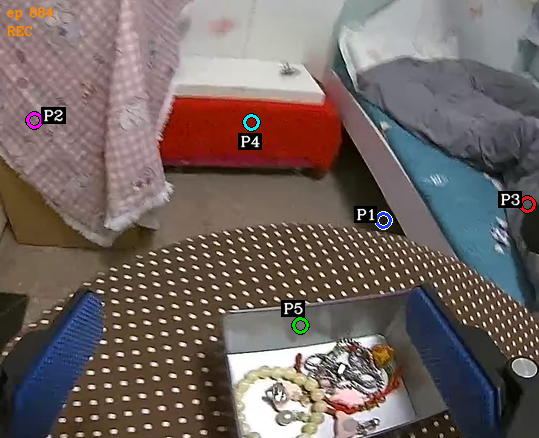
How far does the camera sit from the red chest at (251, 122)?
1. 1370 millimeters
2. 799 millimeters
1. 1370 millimeters
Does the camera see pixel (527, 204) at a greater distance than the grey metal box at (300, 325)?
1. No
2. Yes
2. Yes
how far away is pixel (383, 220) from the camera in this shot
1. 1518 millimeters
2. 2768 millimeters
1. 1518 millimeters
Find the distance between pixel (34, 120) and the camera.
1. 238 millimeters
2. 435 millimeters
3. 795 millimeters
3. 795 millimeters
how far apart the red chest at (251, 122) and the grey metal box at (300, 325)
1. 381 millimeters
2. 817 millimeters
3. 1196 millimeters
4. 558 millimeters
3. 1196 millimeters
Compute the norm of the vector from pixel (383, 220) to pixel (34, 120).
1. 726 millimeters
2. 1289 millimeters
2. 1289 millimeters
